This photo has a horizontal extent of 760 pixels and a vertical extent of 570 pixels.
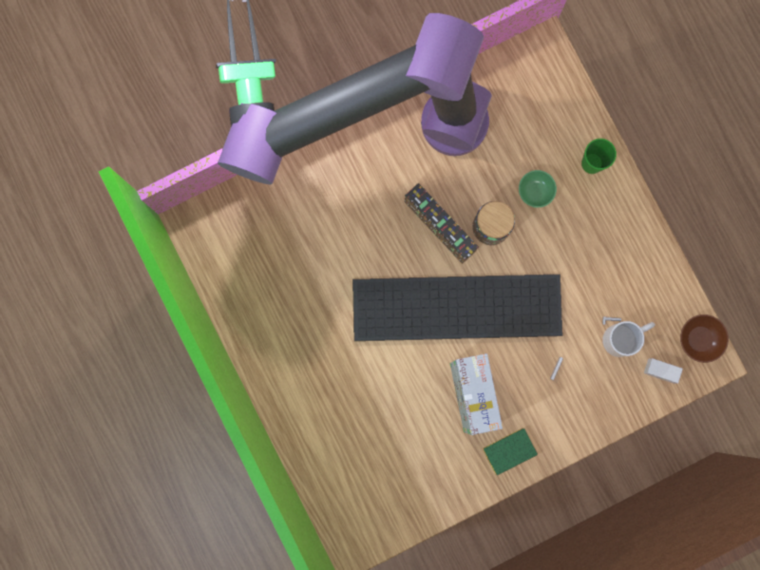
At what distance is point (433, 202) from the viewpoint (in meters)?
2.60

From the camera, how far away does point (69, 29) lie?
134.97 inches

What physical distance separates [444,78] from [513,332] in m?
0.67

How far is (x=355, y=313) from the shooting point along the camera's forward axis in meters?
2.66

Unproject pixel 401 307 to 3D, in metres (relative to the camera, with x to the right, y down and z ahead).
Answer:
(0.044, 0.046, 2.662)

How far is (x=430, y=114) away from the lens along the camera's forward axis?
102.13 inches

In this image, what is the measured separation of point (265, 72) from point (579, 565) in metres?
1.26

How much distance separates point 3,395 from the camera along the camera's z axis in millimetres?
3340

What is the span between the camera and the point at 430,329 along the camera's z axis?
2.66m

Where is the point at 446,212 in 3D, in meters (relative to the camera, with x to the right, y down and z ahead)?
(0.134, -0.148, 2.604)

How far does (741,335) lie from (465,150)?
1.11 meters

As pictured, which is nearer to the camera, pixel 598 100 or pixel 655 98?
pixel 598 100

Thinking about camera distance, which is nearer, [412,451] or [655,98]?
[412,451]

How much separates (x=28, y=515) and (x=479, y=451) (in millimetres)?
1320

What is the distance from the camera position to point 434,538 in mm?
3307

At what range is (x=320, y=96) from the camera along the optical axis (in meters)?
2.29
